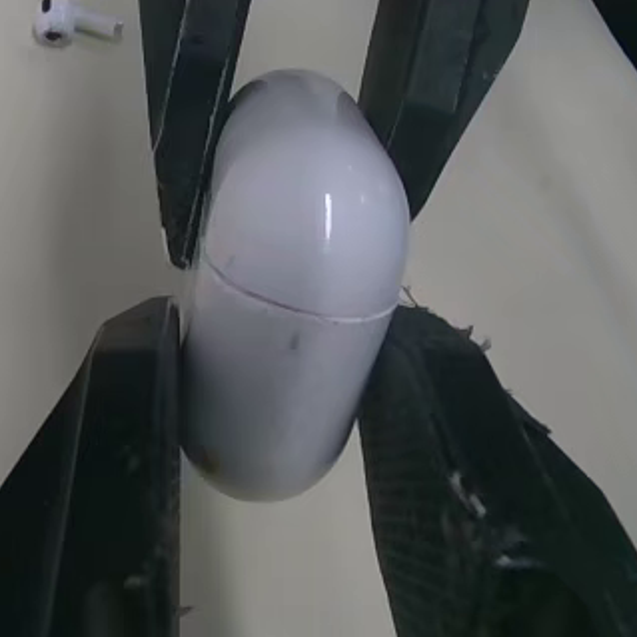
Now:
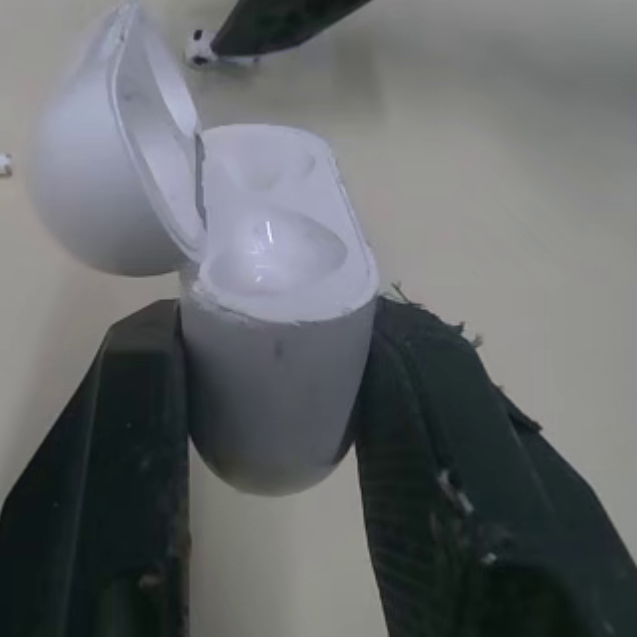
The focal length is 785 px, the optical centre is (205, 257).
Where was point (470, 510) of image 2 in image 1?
on the gripper
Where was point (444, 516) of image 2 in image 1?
on the gripper
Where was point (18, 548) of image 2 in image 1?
on the gripper
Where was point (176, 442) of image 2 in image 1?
on the gripper
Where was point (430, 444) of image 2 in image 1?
on the gripper
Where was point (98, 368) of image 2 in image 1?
on the gripper
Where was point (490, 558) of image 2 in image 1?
on the gripper
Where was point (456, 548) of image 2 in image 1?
on the gripper
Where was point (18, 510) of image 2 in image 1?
on the gripper
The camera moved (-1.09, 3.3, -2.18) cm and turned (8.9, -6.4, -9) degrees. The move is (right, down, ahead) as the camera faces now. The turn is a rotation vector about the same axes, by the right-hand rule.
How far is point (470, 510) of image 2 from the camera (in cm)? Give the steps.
In image 1: it moves with the camera, so can't triangulate
Depth: about 6.2 cm
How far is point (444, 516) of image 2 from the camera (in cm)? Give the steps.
In image 1: it moves with the camera, so can't triangulate
Depth: about 6.3 cm
